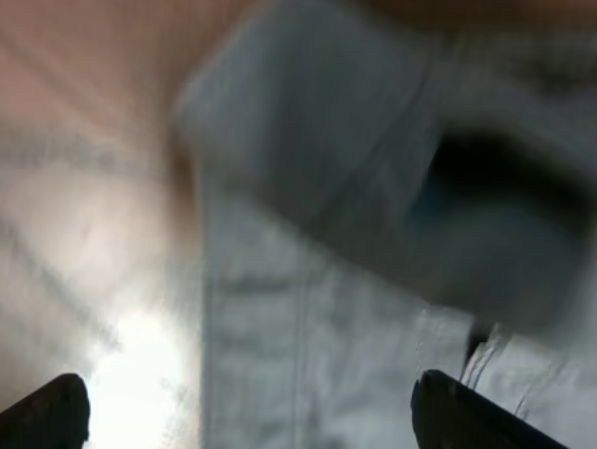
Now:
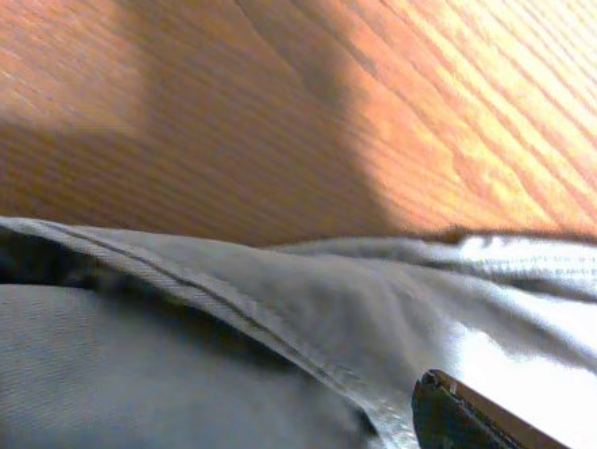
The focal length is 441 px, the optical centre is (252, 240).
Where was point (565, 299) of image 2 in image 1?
out of view
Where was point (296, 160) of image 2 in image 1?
out of view
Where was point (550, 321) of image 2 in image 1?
out of view
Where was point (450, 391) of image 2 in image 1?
on the gripper
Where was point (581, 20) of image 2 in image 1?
out of view
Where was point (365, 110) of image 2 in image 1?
out of view
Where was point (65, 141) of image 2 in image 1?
out of view
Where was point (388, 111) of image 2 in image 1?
out of view
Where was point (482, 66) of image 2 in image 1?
out of view
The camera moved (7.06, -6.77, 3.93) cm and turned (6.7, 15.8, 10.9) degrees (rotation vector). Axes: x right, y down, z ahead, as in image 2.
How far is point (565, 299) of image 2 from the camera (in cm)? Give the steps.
In image 1: out of view, so can't triangulate
Estimated depth ≈ 22.4 cm
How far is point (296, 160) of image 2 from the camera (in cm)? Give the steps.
In image 1: out of view, so can't triangulate
Estimated depth ≈ 16.0 cm
